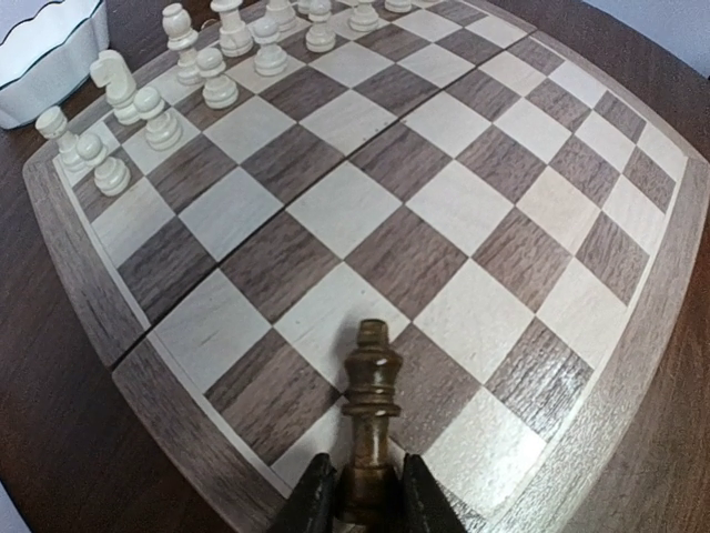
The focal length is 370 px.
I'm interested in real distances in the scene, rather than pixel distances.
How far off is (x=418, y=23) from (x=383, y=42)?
0.03 m

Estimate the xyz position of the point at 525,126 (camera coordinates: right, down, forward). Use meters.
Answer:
(0.072, -0.068, 0.148)

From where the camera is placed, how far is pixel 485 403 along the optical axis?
0.10 metres

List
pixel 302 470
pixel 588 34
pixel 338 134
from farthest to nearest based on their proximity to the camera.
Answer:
pixel 588 34, pixel 338 134, pixel 302 470

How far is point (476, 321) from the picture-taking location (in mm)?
114

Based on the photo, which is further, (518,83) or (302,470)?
(518,83)

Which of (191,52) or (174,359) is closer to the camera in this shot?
(174,359)

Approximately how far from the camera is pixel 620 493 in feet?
0.37

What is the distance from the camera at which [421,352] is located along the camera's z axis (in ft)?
0.36

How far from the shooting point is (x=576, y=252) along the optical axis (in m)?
0.12

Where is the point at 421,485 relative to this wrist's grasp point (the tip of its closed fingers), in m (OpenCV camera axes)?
(0.011, -0.006, -0.019)

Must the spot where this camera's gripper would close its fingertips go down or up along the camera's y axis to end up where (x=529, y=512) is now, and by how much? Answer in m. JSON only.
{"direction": "down", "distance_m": 0.019}

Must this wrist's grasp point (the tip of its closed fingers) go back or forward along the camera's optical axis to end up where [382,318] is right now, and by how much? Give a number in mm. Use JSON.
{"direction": "forward", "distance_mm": 21}

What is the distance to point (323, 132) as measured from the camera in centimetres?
14.1

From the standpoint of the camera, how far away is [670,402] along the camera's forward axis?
12.7cm

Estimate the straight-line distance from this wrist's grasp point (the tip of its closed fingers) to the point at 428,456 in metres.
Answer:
0.02

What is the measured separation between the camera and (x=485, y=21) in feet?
0.60

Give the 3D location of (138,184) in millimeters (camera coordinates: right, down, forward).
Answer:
(-93, -38, 131)

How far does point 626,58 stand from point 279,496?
38.1 cm

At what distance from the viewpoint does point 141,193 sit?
0.13 meters

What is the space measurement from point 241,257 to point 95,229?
69mm

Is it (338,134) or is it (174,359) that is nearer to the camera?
(174,359)

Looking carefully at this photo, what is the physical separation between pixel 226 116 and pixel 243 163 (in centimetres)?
3.2

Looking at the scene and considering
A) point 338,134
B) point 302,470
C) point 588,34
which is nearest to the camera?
point 302,470

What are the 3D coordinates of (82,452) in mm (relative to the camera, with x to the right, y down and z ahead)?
(-117, 73, 113)

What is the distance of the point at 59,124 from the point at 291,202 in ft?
0.37

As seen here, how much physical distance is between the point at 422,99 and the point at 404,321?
0.10m
